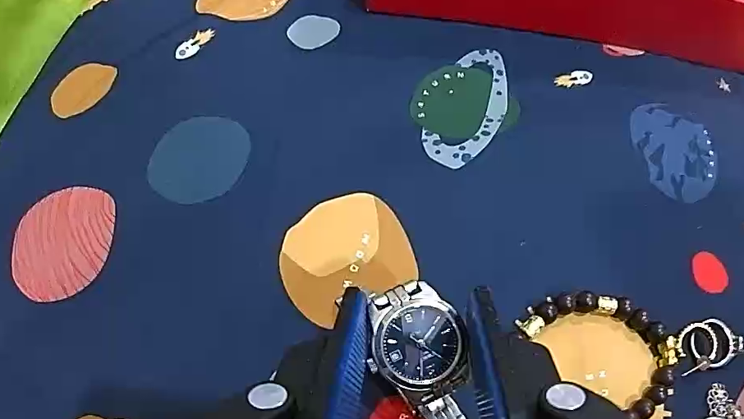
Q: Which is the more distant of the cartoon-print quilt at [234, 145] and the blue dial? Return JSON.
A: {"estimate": "cartoon-print quilt"}
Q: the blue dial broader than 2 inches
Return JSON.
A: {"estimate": false}
